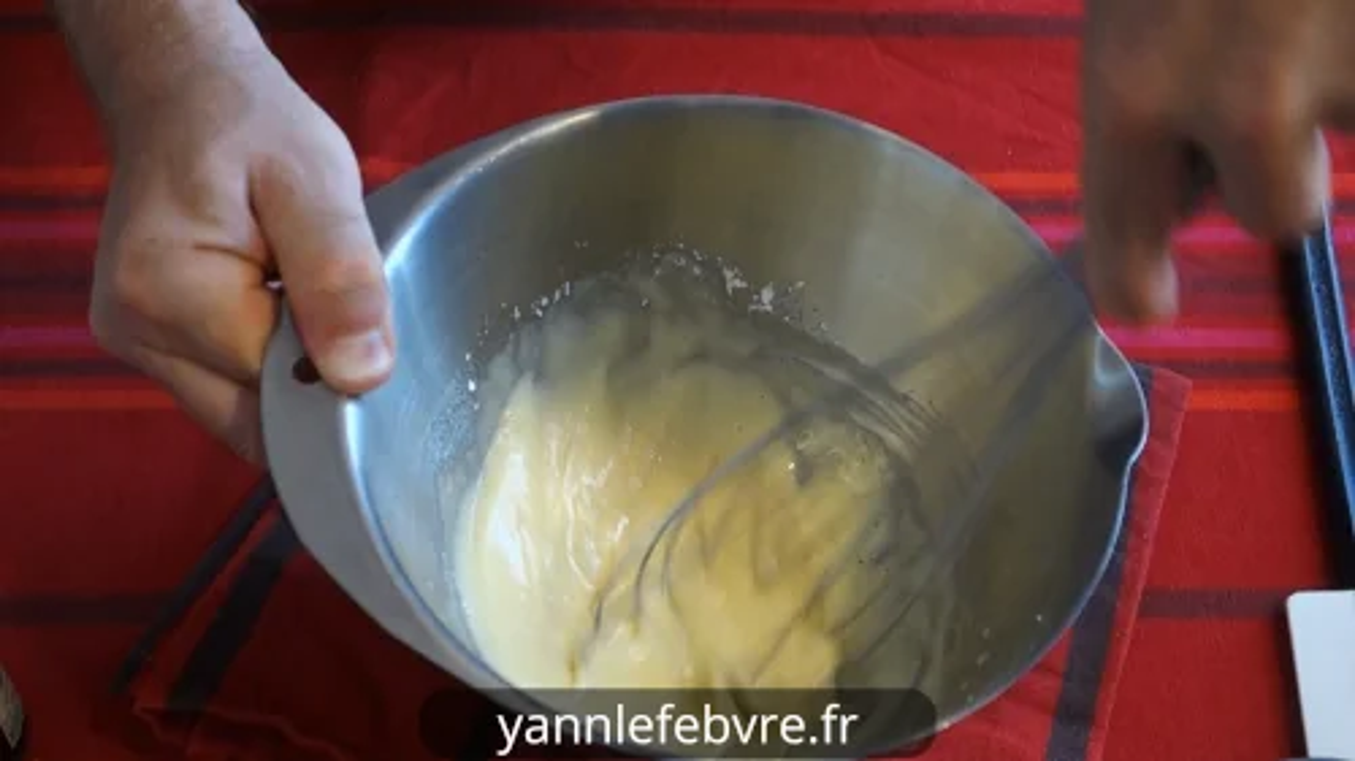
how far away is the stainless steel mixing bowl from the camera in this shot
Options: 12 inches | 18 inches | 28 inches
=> 28 inches
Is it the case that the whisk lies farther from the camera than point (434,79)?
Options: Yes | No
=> No
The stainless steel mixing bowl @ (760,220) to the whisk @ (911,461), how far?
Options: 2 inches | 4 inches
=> 4 inches
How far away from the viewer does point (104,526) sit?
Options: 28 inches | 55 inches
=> 28 inches
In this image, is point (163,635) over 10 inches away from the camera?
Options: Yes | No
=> Yes
